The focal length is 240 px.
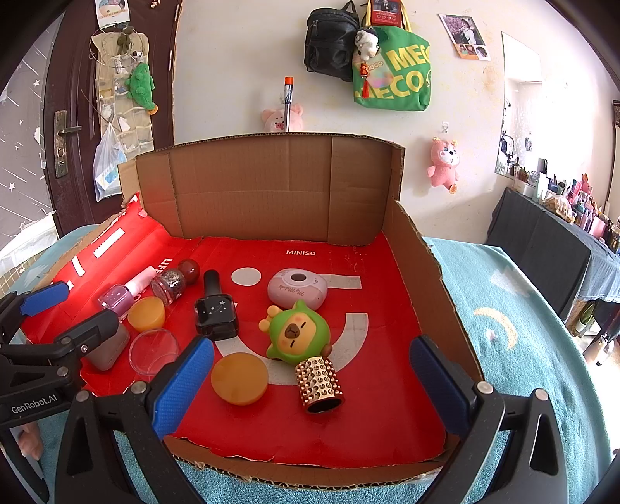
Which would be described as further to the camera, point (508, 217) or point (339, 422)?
point (508, 217)

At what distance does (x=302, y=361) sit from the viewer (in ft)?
0.459

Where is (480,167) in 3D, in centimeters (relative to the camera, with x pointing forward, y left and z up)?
(88.7, -85.5, 51.2)

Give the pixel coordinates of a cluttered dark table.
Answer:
(562,240)

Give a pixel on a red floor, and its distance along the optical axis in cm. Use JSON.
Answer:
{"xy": [388, 309], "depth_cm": 20.1}

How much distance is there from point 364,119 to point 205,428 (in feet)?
3.723

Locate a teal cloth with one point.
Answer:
[523,329]

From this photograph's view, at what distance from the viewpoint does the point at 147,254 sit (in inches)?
10.41

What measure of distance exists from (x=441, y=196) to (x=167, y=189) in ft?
3.817

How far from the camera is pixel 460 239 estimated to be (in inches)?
44.27

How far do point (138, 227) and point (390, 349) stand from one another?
1.138 feet

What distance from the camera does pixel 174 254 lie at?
27.8 centimetres

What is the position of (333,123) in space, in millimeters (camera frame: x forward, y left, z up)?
(927, -103, 656)

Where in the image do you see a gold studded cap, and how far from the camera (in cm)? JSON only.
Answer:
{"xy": [320, 384], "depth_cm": 12.4}

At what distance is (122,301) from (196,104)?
1.248 metres

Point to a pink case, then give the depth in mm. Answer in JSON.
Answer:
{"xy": [298, 288], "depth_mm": 196}

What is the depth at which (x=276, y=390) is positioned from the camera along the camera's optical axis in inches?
5.63

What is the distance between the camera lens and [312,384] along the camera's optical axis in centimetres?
12.7

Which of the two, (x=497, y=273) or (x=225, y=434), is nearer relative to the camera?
(x=225, y=434)

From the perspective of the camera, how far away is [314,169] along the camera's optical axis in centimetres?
25.2

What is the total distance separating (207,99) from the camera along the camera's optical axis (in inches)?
35.88

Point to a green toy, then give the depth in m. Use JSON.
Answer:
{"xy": [296, 333], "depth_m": 0.146}

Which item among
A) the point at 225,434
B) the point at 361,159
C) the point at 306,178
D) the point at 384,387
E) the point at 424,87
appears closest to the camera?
the point at 225,434
